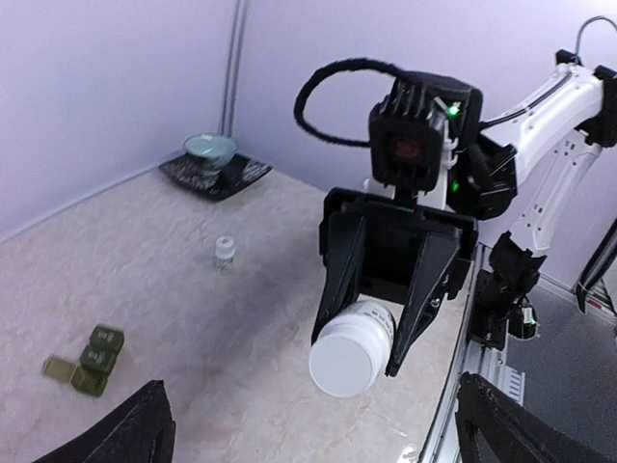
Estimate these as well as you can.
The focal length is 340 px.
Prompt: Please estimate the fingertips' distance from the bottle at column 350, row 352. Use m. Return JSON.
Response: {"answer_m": 0.032}

